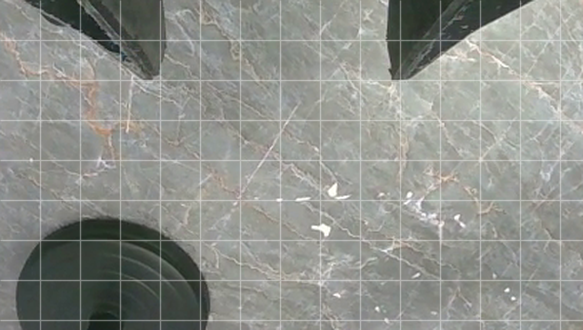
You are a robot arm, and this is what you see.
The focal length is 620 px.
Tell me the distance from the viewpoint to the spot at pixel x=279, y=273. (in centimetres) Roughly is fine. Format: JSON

{"result_cm": 37}

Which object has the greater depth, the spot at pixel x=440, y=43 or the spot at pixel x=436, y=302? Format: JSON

{"result": "spot at pixel x=436, y=302"}

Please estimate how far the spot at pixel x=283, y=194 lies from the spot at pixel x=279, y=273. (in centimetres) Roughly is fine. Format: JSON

{"result_cm": 5}

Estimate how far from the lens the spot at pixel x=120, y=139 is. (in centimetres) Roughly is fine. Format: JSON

{"result_cm": 33}

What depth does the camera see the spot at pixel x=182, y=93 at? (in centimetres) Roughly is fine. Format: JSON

{"result_cm": 32}

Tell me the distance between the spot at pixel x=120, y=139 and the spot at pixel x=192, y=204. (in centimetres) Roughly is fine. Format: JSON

{"result_cm": 5}

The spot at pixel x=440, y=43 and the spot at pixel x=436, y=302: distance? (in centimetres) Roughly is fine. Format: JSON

{"result_cm": 29}

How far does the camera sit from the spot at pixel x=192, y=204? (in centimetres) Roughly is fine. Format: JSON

{"result_cm": 35}

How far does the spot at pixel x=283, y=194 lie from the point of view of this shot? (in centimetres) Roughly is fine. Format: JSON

{"result_cm": 35}

